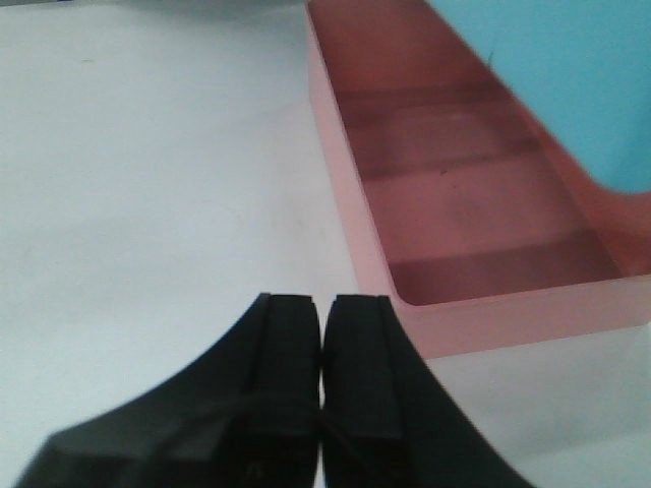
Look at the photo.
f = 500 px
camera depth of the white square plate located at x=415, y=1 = Not in view.
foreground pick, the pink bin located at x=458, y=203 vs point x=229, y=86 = The pink bin located at x=458, y=203.
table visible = Yes.
